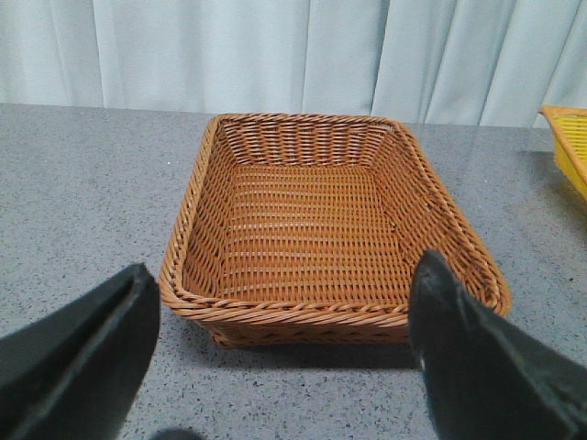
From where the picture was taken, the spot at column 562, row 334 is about 370 millimeters away.
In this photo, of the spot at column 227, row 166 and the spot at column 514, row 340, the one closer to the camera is the spot at column 514, row 340.
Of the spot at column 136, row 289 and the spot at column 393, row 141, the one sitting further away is the spot at column 393, row 141.
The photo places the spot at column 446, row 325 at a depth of 92 millimeters.
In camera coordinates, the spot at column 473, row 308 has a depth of 86 millimeters.
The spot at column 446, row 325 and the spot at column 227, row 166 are 455 millimeters apart.
